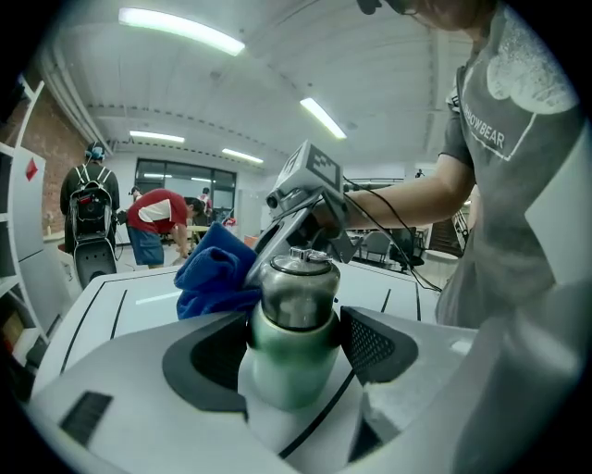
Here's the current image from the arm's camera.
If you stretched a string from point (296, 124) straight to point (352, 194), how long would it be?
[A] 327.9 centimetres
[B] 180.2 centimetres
[A]

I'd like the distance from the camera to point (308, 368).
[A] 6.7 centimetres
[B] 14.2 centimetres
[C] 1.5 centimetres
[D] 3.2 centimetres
[A]

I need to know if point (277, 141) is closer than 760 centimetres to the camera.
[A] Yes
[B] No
[A]

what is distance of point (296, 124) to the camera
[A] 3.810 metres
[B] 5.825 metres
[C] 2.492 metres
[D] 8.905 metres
[C]

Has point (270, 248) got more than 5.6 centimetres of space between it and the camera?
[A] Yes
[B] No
[A]

